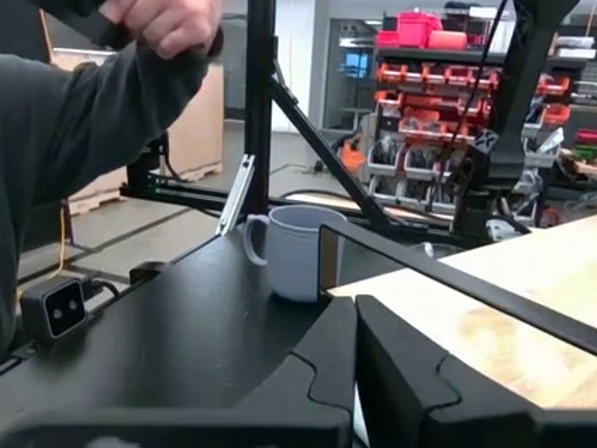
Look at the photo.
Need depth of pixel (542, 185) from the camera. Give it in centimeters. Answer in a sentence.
Measured from the camera, pixel (542, 185) is 218 cm away.

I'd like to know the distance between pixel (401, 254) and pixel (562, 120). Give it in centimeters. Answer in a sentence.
The segment joining pixel (401, 254) and pixel (562, 120) has a length of 223 cm.

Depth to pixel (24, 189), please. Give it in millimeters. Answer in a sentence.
The z-distance from the camera to pixel (24, 189) is 484 mm.

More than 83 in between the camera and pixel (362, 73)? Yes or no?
Yes

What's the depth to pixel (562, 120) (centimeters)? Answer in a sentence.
The distance between the lens and pixel (562, 120) is 202 cm.

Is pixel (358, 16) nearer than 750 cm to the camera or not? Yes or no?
Yes

